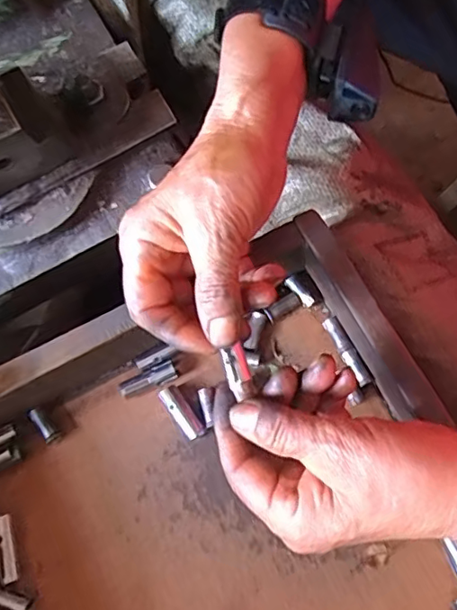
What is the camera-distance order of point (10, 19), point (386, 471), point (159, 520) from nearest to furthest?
point (386, 471), point (159, 520), point (10, 19)

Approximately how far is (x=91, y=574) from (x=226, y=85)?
0.961ft

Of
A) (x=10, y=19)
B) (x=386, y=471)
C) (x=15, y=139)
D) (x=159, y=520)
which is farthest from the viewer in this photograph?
(x=10, y=19)

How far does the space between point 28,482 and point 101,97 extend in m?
0.247

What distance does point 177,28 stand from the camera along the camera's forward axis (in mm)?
432

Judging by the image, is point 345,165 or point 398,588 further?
point 345,165

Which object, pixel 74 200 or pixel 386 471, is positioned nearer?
pixel 386 471

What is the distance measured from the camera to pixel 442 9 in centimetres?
42.5

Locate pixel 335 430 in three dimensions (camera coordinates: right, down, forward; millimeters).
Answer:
(48, 55, 249)

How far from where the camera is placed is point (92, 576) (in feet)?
1.162

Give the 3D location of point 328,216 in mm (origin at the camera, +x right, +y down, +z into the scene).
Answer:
(72, -64, 388)

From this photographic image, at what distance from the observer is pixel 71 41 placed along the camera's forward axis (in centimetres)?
40.6

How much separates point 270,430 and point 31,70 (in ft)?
1.034

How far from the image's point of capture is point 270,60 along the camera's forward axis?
282 mm

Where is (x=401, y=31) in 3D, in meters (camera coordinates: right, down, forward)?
(0.144, -0.229, 0.434)

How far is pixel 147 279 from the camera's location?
0.944 ft

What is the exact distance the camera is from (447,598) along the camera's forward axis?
0.324 m

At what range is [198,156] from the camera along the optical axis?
271mm

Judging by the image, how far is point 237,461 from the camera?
10.83 inches

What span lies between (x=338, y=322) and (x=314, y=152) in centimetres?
13.0

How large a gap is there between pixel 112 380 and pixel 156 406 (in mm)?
36

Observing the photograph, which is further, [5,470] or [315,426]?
[5,470]

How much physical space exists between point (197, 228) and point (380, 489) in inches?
5.70
